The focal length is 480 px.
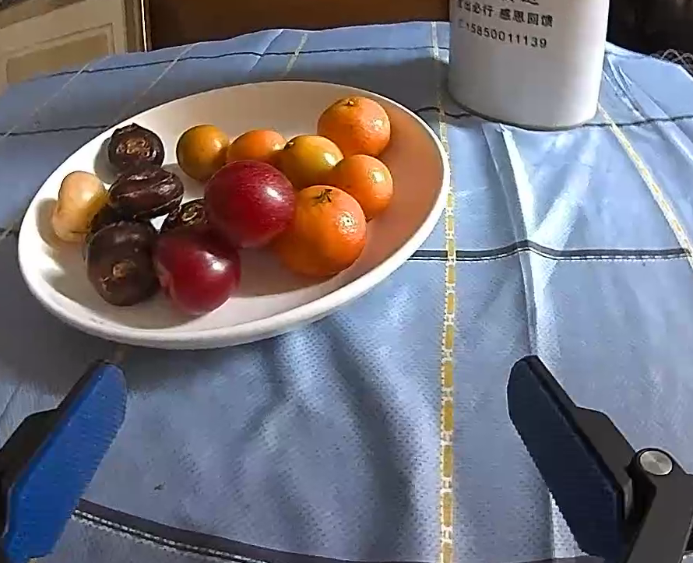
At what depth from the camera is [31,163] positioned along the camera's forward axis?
371 millimetres

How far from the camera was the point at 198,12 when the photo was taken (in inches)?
39.94

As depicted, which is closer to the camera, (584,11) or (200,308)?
(200,308)

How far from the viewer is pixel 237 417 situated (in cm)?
19.2

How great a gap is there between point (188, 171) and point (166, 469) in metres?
0.191

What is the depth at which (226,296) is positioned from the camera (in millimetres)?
211

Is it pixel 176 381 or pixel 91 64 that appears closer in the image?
pixel 176 381

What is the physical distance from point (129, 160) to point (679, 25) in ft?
7.854

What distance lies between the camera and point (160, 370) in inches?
8.25

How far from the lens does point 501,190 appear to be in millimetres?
290

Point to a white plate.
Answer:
(58,288)

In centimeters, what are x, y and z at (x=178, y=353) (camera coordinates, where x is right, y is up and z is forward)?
(-7.8, -3.5, 21.6)

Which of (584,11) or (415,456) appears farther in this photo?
(584,11)

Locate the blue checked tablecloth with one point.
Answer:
(587, 320)

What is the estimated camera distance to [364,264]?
0.229 m

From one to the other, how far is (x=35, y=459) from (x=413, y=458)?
5.44 inches

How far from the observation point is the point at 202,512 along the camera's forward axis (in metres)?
0.162

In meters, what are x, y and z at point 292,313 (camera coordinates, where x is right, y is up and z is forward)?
(-0.020, -0.012, 0.182)

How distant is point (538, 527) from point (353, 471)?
7.3 centimetres
